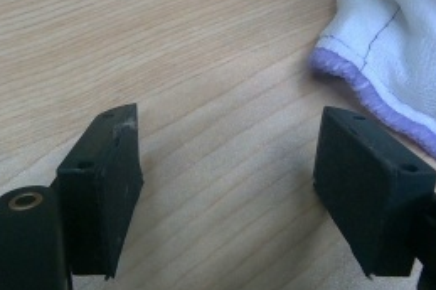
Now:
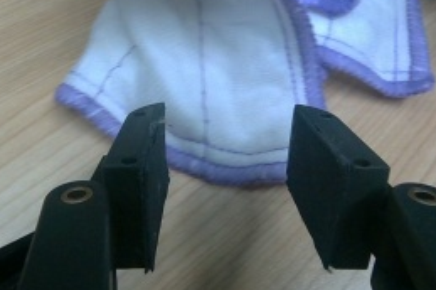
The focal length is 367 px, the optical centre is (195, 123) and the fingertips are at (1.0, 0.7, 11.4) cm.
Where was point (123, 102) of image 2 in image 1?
[388, 79]
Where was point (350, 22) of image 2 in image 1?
out of view
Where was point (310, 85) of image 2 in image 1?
out of view
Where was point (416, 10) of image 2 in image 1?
out of view
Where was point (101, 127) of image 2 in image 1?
[367, 102]
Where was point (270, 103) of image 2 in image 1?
out of view
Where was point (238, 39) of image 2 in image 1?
out of view
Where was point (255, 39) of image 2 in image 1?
out of view
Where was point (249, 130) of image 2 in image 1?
out of view
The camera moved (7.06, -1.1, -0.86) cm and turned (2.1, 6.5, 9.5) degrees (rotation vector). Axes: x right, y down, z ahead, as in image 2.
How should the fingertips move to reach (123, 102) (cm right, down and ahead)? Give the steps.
In image 1: (388, 79)
Lens distortion: small
Without the rotation = (388, 79) rotated by (-2.1, -6.5, -9.5) degrees = (329, 68)
Parallax in x = 329 - 123 = 206 px
Pixels from centre = 329 - 195 = 134 px
Depth = (focal length · move right - pixels from centre · move ahead) / parallax = (367 · 7.06 - 134 · (-0.86)) / 206 = (2591.02 - (-115.24)) / 206 = 2706.26 / 206 = 13.1 cm
Right of the camera = (x - centre x) · depth / focal length = (123 - 195) · 13.1 / 367 = -2.6 cm
Down from the camera = (y - centre y) · depth / focal length = (102 - 123) · 13.1 / 367 = -0.7 cm
Offset = (right, down, depth) - fingertips = (-2.6, -0.7, 13.1) - (1.0, 0.7, 11.4) = (-3.6, -1.4, 1.7) cm
Is that point where the fingertips would close? no
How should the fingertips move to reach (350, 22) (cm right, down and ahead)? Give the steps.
In image 1: out of view, so can't triangulate
Depth by eye ≈ 14.6 cm
Right of the camera = (x - centre x) · depth / focal length = (350 - 195) · 14.6 / 367 = 6.2 cm
Down from the camera = (y - centre y) · depth / focal length = (22 - 123) · 14.6 / 367 = -4.0 cm
Offset = (right, down, depth) - fingertips = (6.2, -4.0, 14.6) - (1.0, 0.7, 11.4) = (5.2, -4.7, 3.2) cm
Is that point where the fingertips would close? no
